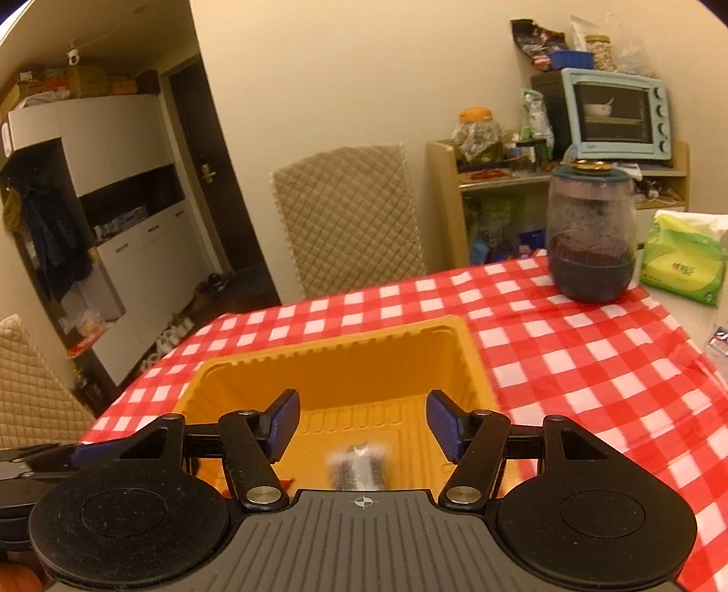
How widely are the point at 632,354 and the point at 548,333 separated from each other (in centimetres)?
10.3

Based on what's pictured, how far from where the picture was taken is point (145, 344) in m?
2.05

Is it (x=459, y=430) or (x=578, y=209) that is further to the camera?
(x=578, y=209)

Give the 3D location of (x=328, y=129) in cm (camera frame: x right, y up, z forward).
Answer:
(-12.7, 68.1, 111.2)

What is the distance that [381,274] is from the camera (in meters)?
1.12

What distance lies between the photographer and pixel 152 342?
6.941 feet

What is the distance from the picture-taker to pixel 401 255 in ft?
3.58

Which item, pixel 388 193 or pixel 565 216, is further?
pixel 388 193

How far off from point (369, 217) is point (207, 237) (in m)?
2.40

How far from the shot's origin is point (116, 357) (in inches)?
69.42

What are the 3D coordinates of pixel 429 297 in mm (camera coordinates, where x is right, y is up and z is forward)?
(93, 25, 474)

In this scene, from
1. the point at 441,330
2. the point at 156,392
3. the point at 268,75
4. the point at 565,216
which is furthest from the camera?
the point at 268,75

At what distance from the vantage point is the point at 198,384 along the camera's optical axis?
1.025ft

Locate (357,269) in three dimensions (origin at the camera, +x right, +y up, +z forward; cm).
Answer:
(-1.8, 14.9, 111.8)

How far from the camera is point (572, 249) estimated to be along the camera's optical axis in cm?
34.2

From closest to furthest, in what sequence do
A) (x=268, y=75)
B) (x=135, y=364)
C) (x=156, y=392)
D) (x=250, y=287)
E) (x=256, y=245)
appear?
(x=156, y=392), (x=268, y=75), (x=135, y=364), (x=250, y=287), (x=256, y=245)

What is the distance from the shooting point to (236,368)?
33.3cm

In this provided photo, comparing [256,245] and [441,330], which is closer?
[441,330]

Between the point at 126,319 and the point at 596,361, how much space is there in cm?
243.7

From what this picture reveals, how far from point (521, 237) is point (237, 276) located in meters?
2.67

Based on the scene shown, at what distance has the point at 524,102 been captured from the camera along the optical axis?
3.016ft

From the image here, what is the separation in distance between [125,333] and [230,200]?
1.57 meters

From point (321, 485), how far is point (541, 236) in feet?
3.69
